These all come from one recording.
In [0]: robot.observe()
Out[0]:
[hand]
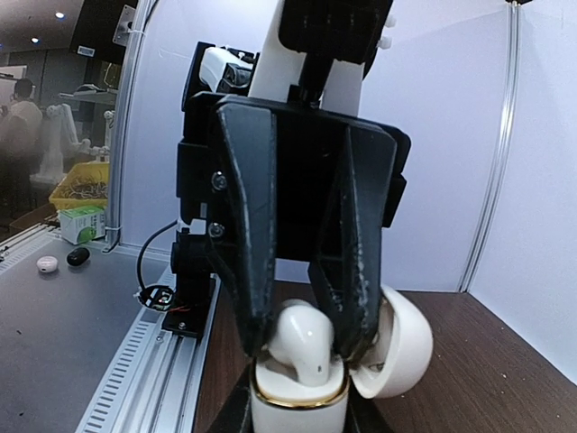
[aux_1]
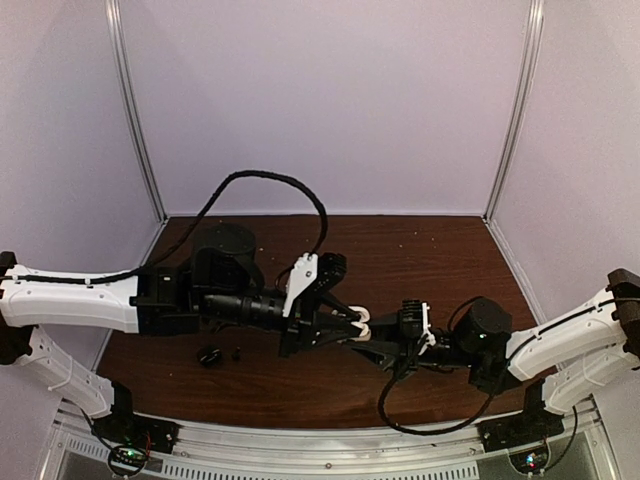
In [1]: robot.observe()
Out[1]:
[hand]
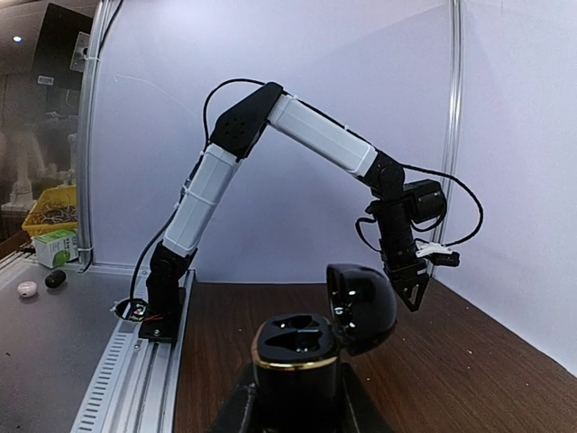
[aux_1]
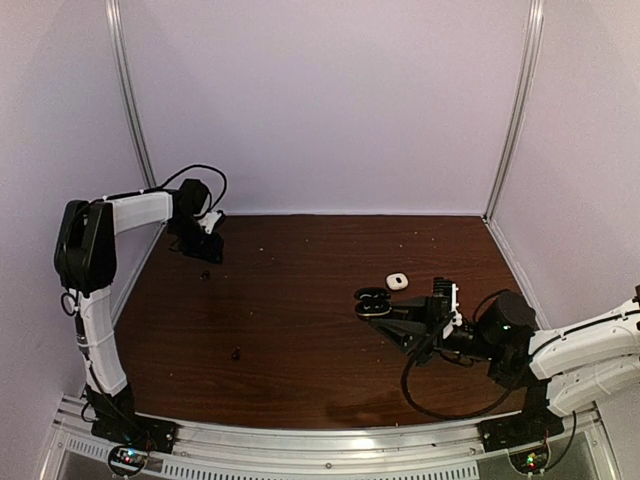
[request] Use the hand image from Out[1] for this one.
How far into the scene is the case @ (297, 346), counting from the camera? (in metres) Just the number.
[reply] 0.075
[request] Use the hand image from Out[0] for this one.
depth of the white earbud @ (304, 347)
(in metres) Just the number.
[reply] 0.063
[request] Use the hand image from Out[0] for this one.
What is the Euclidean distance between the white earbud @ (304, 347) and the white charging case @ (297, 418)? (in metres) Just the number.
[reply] 0.016
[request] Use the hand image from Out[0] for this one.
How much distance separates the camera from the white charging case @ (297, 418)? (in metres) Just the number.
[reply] 0.051
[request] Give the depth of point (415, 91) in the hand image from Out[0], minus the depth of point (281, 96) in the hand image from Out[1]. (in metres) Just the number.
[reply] 0.249
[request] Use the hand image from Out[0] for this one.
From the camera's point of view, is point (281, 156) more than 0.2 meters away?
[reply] No
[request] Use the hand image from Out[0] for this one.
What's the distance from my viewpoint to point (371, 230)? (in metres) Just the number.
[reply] 0.079
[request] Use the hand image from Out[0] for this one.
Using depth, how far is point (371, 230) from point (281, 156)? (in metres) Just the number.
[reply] 0.053
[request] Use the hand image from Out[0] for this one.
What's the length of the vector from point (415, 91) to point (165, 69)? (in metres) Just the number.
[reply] 0.608
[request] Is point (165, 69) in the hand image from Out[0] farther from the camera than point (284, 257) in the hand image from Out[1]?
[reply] No
